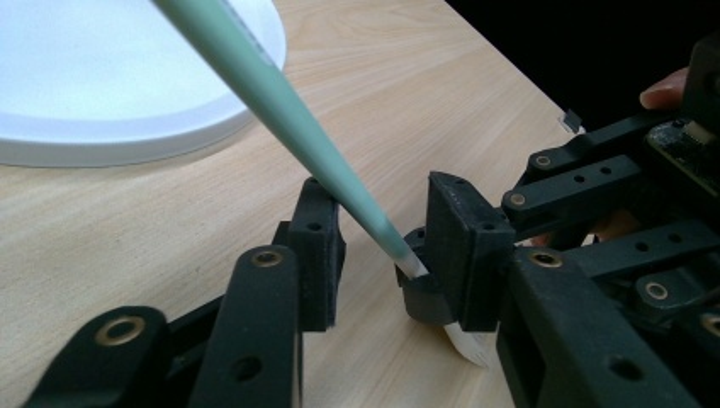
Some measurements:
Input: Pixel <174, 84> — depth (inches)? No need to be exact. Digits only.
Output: 6
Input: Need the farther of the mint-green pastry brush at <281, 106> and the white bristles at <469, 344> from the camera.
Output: white bristles
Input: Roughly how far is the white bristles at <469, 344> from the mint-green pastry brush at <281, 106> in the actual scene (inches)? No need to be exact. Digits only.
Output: 5
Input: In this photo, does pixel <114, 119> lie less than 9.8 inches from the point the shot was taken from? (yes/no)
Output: Yes.
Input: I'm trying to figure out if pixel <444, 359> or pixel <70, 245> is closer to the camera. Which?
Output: pixel <70, 245>
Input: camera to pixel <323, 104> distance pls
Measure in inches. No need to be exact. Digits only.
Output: 9
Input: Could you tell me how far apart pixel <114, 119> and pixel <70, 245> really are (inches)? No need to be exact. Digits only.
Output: 2
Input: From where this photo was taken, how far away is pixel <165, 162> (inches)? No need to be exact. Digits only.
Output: 6
